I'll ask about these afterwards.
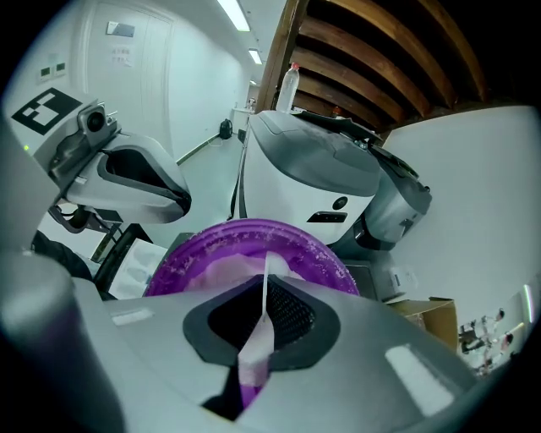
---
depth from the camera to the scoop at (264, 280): 103 mm.
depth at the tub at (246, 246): 139 mm.
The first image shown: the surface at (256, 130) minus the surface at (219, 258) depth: 225 mm.
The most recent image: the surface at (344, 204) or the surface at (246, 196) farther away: The surface at (246, 196).
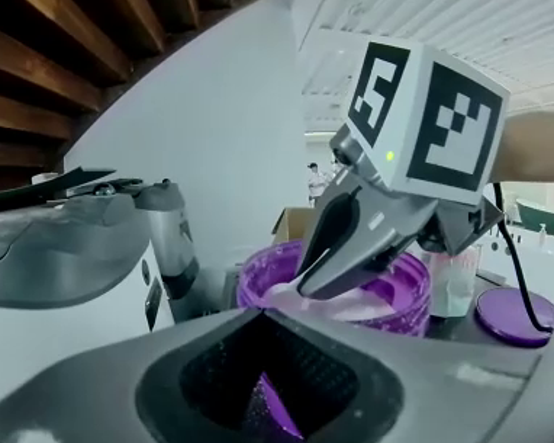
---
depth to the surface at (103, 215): 277 mm.
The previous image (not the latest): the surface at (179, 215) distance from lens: 90 mm.
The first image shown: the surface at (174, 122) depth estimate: 1428 mm.
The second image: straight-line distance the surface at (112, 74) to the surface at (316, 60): 2335 mm.
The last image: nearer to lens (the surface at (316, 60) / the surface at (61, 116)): The surface at (61, 116).
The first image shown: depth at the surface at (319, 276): 125 mm.
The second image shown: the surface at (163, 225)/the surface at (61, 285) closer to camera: The surface at (61, 285).
